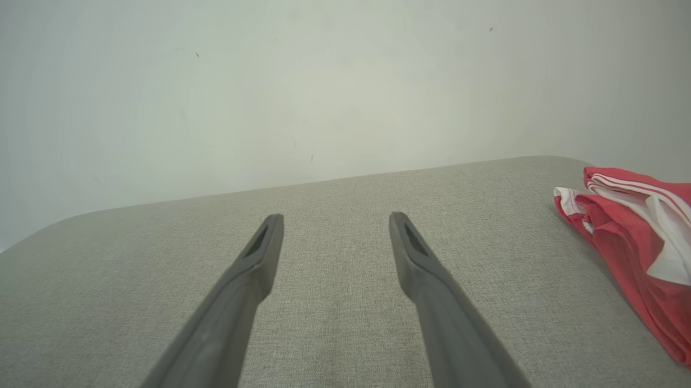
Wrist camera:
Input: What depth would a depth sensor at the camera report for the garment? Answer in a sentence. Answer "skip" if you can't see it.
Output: The range from the camera to the garment is 18.7 centimeters.
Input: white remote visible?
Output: No
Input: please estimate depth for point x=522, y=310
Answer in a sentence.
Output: The distance between the lens and point x=522, y=310 is 19.6 centimeters.
